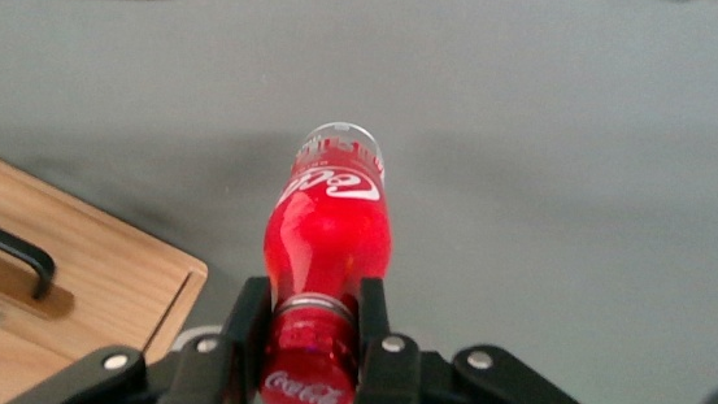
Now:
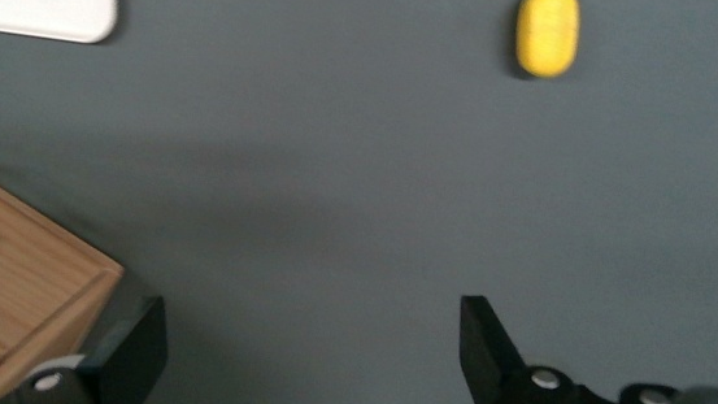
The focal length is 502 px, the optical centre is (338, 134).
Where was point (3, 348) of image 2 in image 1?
hidden
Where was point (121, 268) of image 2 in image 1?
[205, 266]
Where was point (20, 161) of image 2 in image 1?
[72, 151]
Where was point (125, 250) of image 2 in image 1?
[208, 244]
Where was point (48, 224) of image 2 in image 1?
[115, 223]
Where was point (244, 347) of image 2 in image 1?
hidden
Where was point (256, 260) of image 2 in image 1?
hidden
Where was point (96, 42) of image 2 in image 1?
out of view
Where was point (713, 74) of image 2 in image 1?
out of view
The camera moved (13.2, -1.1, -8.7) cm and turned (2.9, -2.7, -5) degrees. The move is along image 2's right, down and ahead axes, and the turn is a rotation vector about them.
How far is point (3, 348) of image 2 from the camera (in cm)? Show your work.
Same point in image 1: hidden, so can't triangulate
Depth ≈ 41.5 cm
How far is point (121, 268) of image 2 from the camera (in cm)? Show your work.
Same point in image 1: (205, 266)
Lens distortion: small
With the camera's turn undone = (205, 266) rotated by (-2.9, 2.7, 5) degrees = (216, 281)
Parallax in x = 216 − 121 = 95 px
Pixels from centre = 216 − 338 = -122 px
Depth = (focal length × move right − pixels from centre × move ahead) / parallax = (502 × 13.2 − (-122) × (-8.7)) / 95 = (6626.4 − 1061.4) / 95 = 5565 / 95 = 58.6 cm
